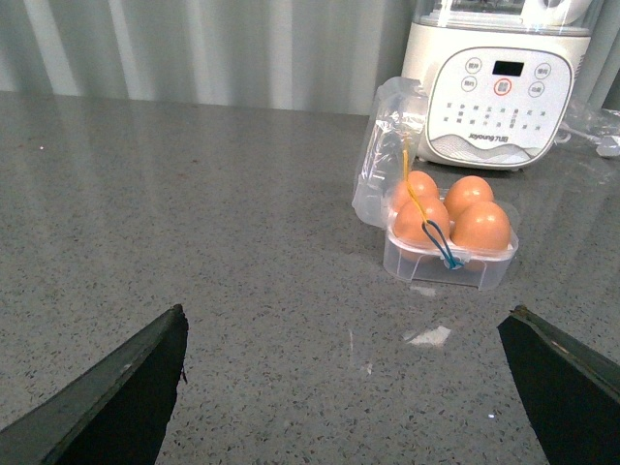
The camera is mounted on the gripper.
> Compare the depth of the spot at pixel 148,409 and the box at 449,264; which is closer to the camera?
The spot at pixel 148,409.
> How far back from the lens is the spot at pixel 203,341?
Approx. 24.8 centimetres.
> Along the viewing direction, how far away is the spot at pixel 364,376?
Approx. 23.0 centimetres.
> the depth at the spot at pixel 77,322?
Approx. 25.8 centimetres.
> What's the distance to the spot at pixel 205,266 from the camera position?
Approx. 31.6 centimetres.
